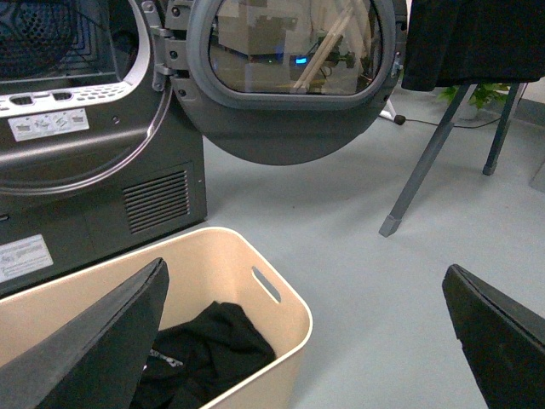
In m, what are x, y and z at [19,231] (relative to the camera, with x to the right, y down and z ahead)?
(-0.519, 0.045, 0.690)

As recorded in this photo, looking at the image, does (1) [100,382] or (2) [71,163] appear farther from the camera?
(2) [71,163]

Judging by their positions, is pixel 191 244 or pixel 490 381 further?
pixel 191 244

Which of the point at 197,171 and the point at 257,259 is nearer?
the point at 257,259

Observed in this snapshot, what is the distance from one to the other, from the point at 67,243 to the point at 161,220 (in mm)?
212

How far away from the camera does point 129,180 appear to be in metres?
0.78

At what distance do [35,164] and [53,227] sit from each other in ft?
0.50

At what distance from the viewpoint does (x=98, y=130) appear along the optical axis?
0.69 meters

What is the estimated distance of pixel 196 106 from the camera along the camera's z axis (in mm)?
712

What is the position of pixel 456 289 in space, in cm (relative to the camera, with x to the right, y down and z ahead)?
(5.1, 2.2, 9.4)

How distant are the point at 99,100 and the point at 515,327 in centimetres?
76.0

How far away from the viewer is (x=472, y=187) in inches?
52.56

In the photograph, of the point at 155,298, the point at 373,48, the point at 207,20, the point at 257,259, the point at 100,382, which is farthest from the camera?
the point at 373,48

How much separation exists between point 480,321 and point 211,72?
2.223 ft

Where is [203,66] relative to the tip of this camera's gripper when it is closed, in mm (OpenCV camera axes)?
(-144, -295, 555)

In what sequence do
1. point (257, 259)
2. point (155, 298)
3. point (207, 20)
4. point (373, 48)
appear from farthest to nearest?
point (373, 48) > point (207, 20) > point (257, 259) > point (155, 298)

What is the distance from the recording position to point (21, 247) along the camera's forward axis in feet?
2.32

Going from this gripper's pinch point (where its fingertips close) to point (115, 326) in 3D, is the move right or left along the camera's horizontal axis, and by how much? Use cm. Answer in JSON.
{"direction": "left", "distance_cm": 4.4}

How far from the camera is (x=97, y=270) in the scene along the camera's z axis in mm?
440

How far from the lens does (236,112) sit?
0.73 meters

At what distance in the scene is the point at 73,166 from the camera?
2.259 feet

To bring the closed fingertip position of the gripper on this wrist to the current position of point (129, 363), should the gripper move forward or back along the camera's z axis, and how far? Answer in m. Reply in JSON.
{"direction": "back", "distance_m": 0.021}

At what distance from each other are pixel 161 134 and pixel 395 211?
0.71 m

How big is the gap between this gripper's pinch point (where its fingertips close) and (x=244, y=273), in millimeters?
441

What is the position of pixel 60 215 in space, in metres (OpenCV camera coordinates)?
(-0.456, 0.012, 0.727)

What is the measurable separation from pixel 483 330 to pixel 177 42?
695 millimetres

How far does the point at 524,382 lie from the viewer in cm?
7.2
